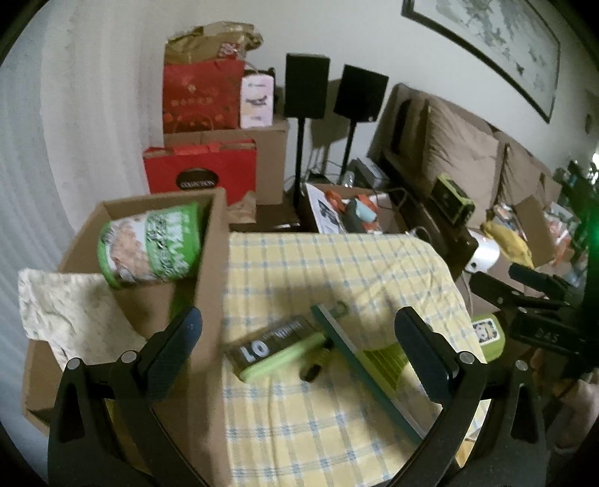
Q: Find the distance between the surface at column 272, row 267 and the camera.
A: 34.8 cm
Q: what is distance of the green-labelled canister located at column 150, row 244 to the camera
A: 22.8 cm
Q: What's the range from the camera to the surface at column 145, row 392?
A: 5.1 cm
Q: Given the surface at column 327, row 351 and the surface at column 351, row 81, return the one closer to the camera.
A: the surface at column 327, row 351
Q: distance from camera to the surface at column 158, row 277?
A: 24.5 cm
